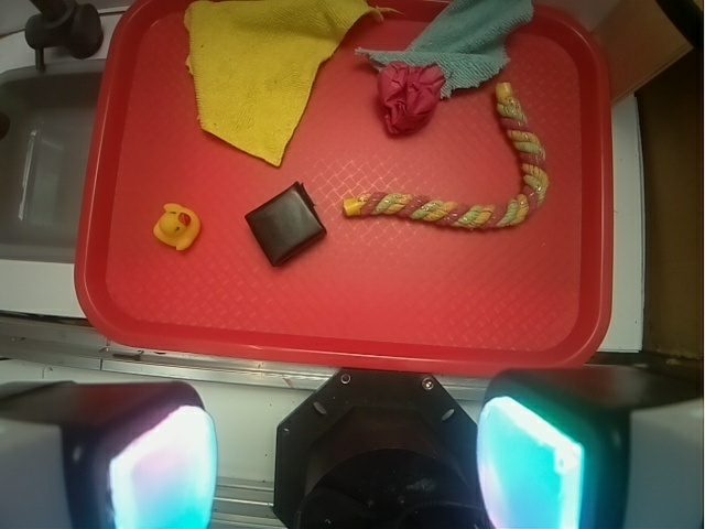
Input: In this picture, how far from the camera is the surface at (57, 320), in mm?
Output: Approximately 292 millimeters.
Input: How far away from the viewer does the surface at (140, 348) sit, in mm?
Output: Approximately 283 millimeters.
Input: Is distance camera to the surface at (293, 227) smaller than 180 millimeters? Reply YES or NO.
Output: NO.
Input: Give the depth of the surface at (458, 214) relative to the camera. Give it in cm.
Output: Approximately 27.3 centimeters.
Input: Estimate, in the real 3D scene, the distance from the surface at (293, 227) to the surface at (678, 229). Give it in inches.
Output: Approximately 11.5 inches.
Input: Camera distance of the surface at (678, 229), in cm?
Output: Approximately 25.2 centimeters.
